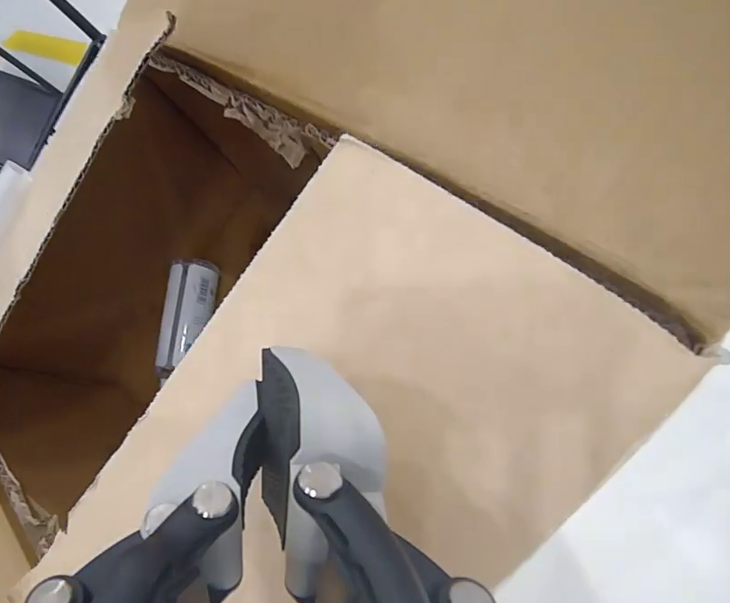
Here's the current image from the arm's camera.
point <168, 305> minus point <409, 274> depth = 7 inches
real distance the white bottle at pixel <187, 306> to point <652, 205> = 11 inches
depth margin the white bottle at pixel <187, 306> over point <614, 36> = 7 inches
distance camera to point <431, 116> = 6 inches
camera depth of point <652, 205> = 5 inches
point <460, 568> distance to camera = 5 inches
